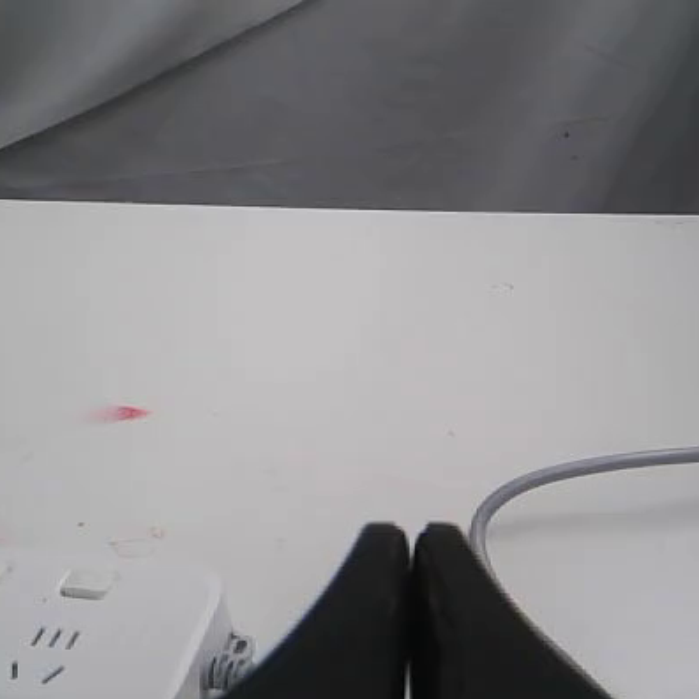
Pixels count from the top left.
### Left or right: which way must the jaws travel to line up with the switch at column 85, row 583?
Left

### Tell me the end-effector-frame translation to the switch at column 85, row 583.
Left by 11.3 centimeters / down by 10.4 centimeters / forward by 17.2 centimeters

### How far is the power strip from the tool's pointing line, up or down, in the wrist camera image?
Down by 11.2 centimeters

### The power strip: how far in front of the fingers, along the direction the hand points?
14.1 centimeters

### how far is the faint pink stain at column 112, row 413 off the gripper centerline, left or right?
Left by 15.1 centimeters

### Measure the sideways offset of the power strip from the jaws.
Left by 11.0 centimeters

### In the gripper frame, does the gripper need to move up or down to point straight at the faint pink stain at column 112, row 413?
Down

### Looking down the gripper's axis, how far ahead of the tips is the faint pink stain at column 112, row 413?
33.3 centimeters

